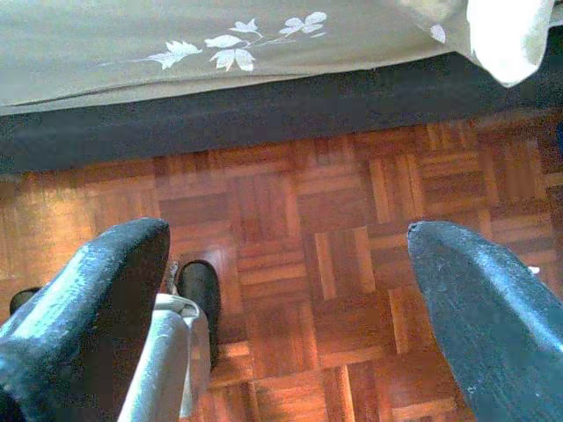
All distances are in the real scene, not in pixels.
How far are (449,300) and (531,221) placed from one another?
80.3 cm

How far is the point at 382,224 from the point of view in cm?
69.6

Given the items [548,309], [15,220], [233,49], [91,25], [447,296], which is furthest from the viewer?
[15,220]

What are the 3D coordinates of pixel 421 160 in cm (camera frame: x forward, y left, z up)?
(69.9, -27.5, 9.6)

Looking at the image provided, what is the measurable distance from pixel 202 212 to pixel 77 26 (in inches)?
16.85

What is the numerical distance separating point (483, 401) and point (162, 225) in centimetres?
8.4

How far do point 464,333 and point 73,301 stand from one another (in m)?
0.08

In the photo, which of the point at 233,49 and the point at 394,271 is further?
the point at 394,271

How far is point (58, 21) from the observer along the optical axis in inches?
10.15

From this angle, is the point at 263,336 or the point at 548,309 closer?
the point at 548,309

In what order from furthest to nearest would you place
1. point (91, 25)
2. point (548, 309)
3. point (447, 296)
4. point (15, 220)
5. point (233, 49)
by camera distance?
point (15, 220), point (233, 49), point (91, 25), point (447, 296), point (548, 309)

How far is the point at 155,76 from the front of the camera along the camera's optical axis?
353 mm

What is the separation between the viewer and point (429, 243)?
0.09 metres

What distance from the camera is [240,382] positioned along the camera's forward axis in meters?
0.67

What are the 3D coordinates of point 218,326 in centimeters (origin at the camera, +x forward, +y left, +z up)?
(66.5, 12.1, -22.2)

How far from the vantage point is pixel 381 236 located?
2.283ft

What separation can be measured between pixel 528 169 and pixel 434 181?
20.4cm

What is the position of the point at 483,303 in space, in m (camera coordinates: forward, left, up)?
(0.070, -0.040, -0.019)

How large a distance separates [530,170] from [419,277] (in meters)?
0.79

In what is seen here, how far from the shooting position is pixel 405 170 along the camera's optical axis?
0.70 metres

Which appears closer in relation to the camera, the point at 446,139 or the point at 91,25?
the point at 91,25

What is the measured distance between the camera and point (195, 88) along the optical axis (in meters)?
0.38

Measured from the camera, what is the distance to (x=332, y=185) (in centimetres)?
68.6
